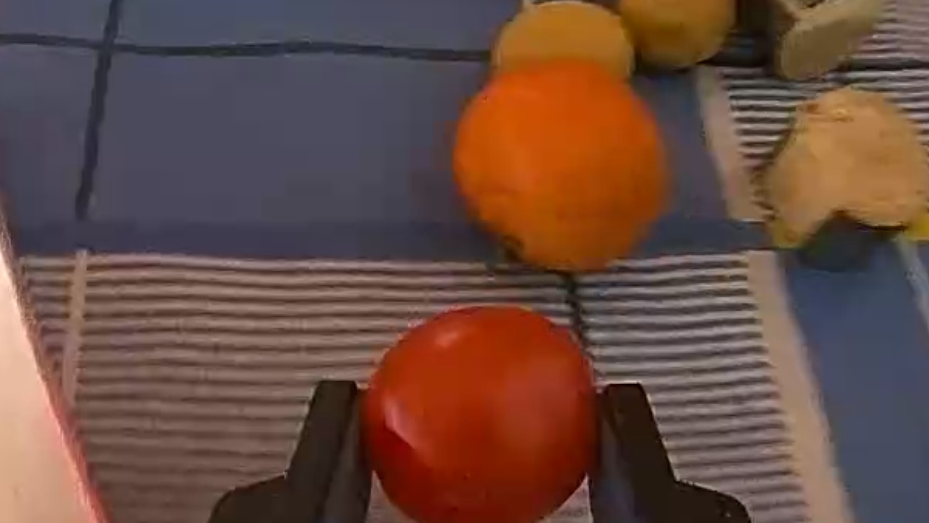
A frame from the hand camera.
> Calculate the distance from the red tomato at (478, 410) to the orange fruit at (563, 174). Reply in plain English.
The real-world distance between the red tomato at (478, 410) and the orange fruit at (563, 174) is approximately 6.2 cm.
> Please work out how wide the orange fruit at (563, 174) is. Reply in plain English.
From the image, the width of the orange fruit at (563, 174) is estimated at 3.8 cm.
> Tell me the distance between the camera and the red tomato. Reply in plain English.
Measured from the camera, the red tomato is 10.7 cm away.
